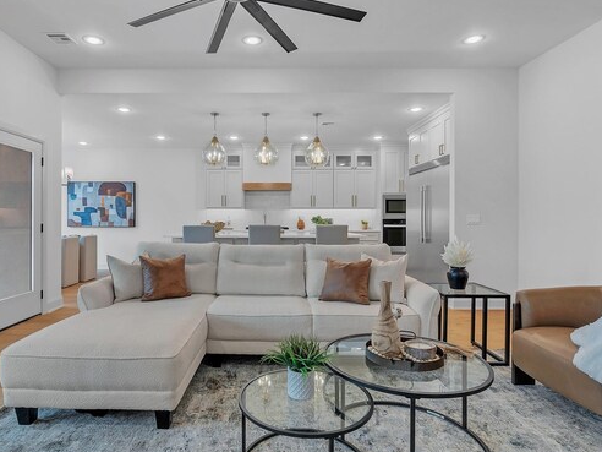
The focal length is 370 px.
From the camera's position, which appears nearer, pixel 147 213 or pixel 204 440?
pixel 204 440

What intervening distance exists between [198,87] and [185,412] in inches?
134

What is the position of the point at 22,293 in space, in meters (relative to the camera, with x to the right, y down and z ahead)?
(-2.84, 0.69, 3.53)

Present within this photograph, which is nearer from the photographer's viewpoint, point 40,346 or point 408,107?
point 40,346

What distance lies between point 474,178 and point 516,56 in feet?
4.31

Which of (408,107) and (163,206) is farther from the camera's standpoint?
(163,206)

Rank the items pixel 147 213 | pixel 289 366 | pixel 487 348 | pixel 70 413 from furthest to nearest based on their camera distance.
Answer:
pixel 147 213 > pixel 487 348 > pixel 70 413 > pixel 289 366

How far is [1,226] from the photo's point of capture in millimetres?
3259

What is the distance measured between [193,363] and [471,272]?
3.38m

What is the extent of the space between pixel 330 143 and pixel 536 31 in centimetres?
422

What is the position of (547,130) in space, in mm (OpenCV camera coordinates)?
(2501, -982, 3979)

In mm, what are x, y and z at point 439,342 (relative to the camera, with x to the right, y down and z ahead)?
(761, 644, 2137)

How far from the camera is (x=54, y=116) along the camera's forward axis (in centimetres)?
400

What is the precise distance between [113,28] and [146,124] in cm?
268

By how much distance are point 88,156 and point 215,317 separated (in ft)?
21.3

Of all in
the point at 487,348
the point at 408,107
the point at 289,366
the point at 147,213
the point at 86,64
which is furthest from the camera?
the point at 147,213

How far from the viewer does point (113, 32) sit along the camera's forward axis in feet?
10.5

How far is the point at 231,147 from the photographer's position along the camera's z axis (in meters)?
7.39

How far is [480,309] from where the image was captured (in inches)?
177

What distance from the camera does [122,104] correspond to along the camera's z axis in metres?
4.64

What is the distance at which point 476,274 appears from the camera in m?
4.41

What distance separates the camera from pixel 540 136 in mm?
4083

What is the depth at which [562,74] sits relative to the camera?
378 cm
